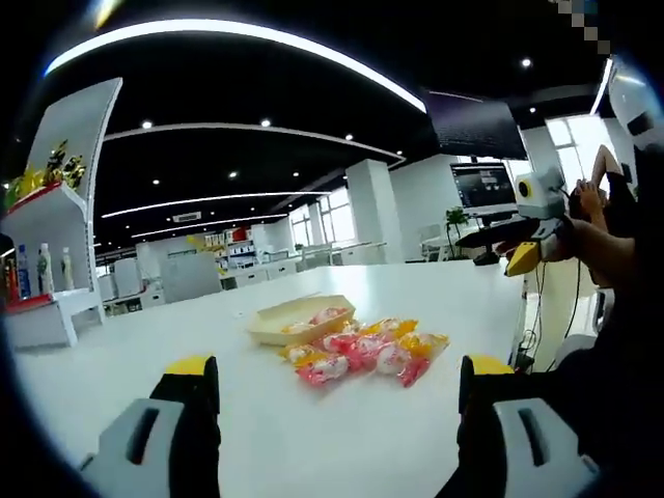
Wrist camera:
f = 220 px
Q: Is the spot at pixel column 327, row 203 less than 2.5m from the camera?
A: no
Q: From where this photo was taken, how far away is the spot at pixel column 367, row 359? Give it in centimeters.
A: approx. 22.1cm
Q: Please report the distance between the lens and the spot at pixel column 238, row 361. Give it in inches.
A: approx. 11.0in
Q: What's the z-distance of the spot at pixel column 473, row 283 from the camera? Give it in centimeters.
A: approx. 44.1cm
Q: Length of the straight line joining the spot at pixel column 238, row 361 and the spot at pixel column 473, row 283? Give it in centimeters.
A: approx. 50.3cm
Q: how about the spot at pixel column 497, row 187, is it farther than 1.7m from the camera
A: no
